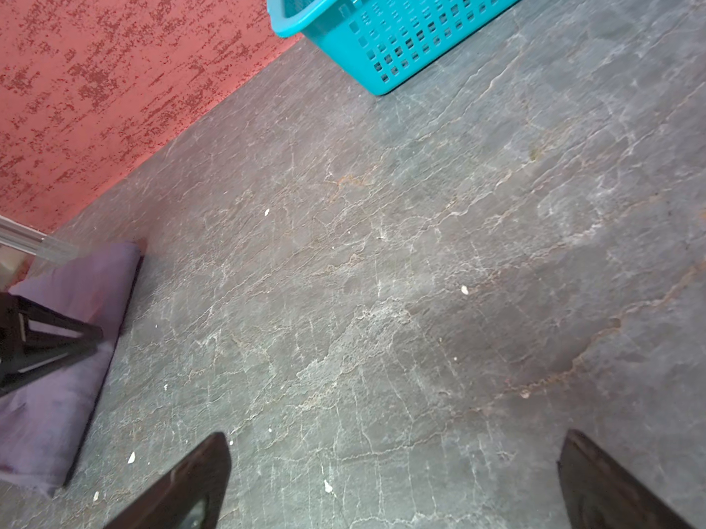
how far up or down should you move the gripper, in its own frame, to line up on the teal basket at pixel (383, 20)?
It's 12.8 cm up.

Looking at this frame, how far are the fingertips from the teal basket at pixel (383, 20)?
28.2 cm, roughly.

